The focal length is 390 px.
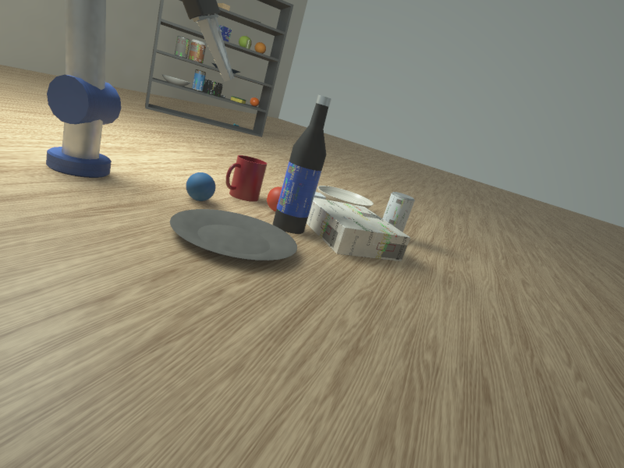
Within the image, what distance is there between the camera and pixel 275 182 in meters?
1.35

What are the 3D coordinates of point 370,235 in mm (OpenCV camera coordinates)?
(127, 4, 850)

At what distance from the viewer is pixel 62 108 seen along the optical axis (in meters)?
0.80

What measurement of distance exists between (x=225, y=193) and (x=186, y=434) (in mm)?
789

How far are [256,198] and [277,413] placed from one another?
738 mm

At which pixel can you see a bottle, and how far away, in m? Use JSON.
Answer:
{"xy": [303, 173], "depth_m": 0.839}

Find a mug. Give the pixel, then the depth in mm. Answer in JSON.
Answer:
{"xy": [246, 178], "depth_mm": 1008}

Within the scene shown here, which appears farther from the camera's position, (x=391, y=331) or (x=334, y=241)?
(x=334, y=241)

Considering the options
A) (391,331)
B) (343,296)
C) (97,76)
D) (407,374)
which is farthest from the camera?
(97,76)

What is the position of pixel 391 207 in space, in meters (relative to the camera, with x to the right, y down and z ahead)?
(0.216, -0.071, 1.056)

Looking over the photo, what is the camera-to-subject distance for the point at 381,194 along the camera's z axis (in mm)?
1770

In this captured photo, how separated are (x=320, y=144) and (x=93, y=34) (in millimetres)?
503

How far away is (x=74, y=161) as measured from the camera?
820mm

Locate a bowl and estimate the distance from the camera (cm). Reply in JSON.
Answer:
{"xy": [344, 196], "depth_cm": 135.3}

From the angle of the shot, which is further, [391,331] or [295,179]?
[295,179]

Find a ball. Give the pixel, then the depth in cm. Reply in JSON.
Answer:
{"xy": [200, 186], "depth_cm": 87.6}

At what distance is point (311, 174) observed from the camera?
0.84 m

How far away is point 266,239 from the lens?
0.78 m

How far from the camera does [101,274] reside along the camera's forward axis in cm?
50.3

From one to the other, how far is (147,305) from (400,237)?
58.1 cm

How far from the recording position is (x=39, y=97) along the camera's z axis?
1629 millimetres
